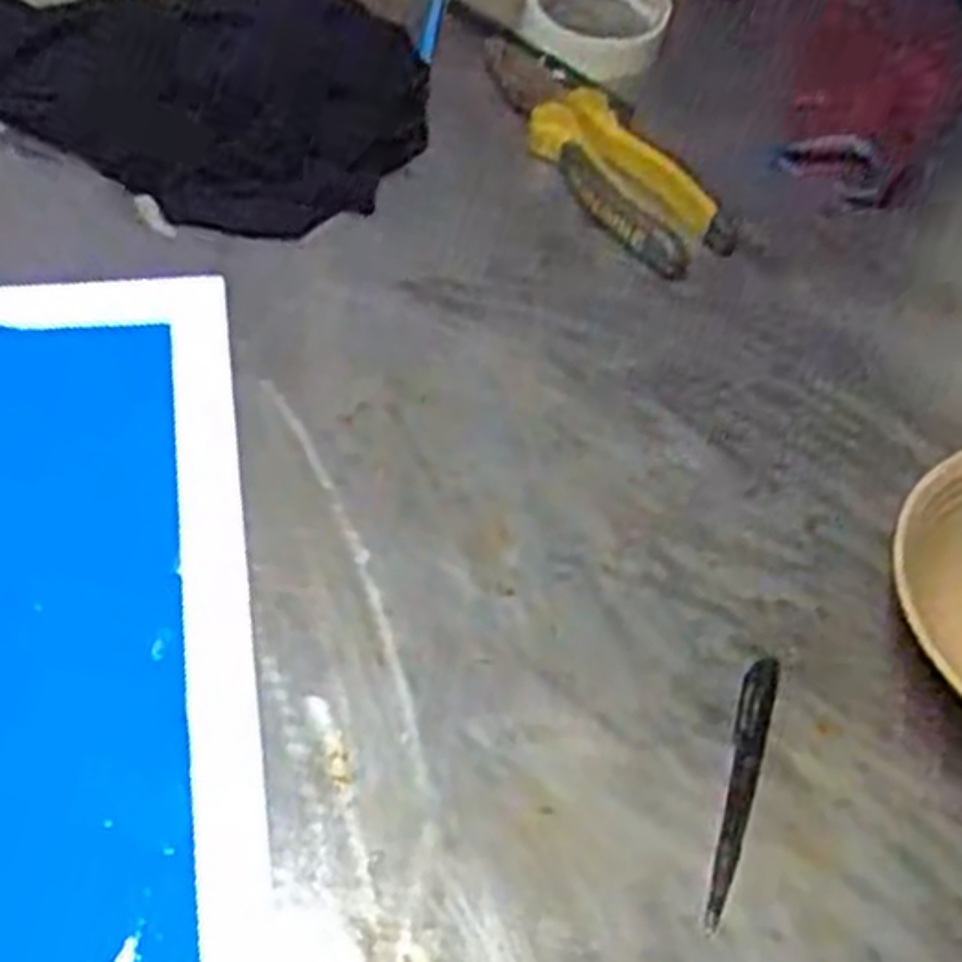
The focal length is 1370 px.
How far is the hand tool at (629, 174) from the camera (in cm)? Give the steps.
Edges: (497, 38), (715, 255)
True size parallel to the image plane ≈ 17.4 cm
Apparent size = √((715 − 497)² + (255 − 38)²) = 308 px
Depth = focal length × true size / apparent size = 1370 × 17.4 / 308 = 77.4 cm
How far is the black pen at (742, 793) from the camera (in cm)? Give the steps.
Edges: (764, 657), (710, 930)
True size parallel to the image plane ≈ 11.9 cm
Apparent size = √((764 − 710)² + (930 − 657)²) = 278 px
Depth = focal length × true size / apparent size = 1370 × 11.9 / 278 = 58.6 cm
